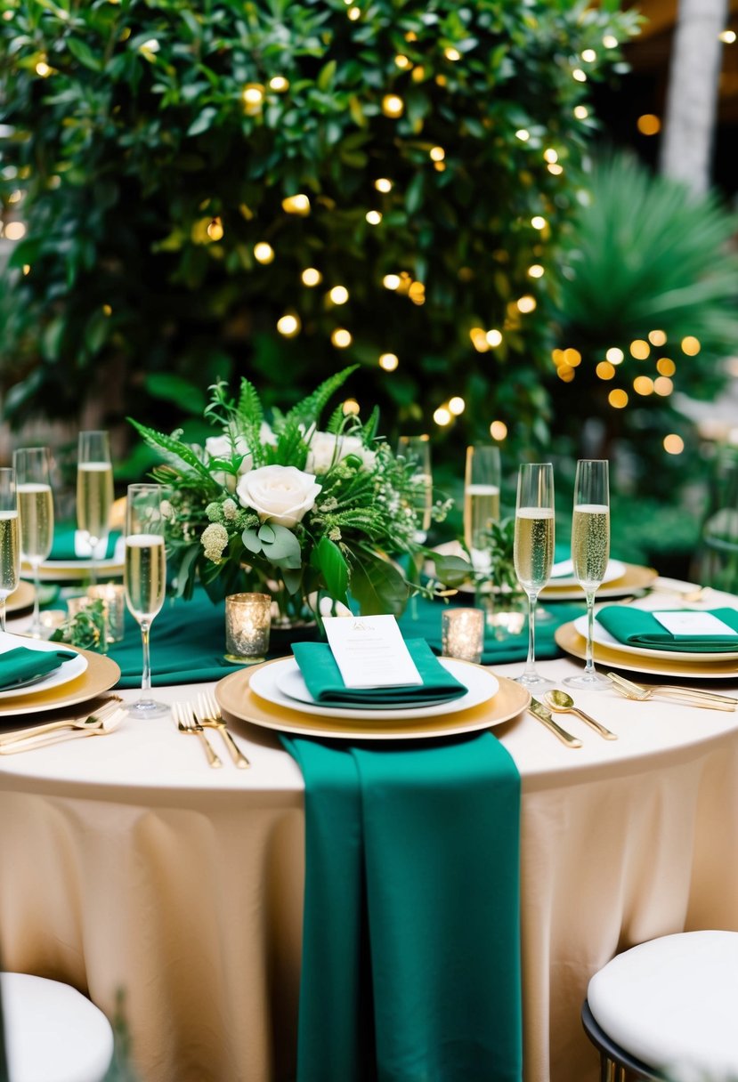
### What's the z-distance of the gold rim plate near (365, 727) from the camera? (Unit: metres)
approx. 1.598 m

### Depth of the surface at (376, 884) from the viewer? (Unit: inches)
approx. 59.6 in

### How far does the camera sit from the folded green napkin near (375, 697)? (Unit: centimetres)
approx. 161.6 cm

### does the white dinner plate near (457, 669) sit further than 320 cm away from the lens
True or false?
false

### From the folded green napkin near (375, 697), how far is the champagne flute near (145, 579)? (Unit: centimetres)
approx. 28.9 cm

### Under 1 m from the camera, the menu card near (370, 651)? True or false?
false

